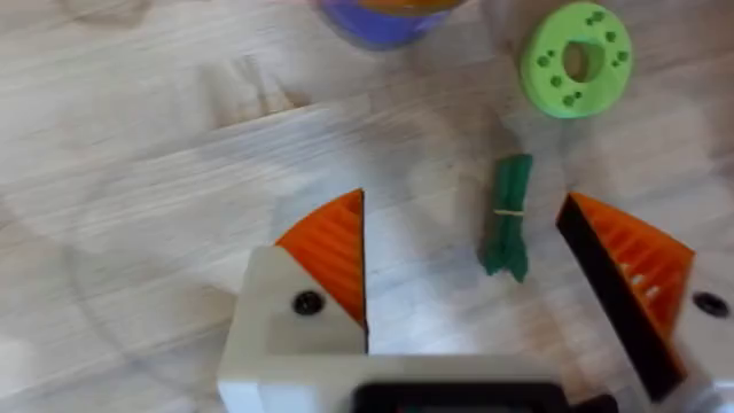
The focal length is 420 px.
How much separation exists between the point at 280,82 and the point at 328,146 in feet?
0.205

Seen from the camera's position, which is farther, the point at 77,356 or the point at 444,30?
the point at 444,30

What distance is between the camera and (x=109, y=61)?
1.017ft

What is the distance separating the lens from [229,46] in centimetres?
32.3

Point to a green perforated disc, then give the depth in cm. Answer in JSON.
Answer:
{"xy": [576, 59], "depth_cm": 36.5}

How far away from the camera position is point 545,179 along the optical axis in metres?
0.362

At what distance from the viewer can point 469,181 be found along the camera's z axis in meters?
0.350

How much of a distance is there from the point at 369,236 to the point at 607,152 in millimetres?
228

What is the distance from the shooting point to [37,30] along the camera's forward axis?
0.999ft

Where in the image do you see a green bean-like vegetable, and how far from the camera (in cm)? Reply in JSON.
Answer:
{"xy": [506, 215], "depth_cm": 33.6}

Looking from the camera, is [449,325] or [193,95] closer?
[193,95]

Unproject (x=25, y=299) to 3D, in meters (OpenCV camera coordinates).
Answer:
(-0.237, 0.062, 0.293)

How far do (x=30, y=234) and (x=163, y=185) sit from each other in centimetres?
9.5

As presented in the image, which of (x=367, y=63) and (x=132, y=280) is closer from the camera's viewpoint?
(x=132, y=280)

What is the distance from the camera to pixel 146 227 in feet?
1.009

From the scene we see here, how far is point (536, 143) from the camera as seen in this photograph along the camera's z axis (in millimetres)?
361

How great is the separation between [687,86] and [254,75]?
1.287 ft

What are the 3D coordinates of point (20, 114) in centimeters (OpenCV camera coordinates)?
(-24.6, -6.9, 29.8)

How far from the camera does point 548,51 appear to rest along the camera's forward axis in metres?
0.347
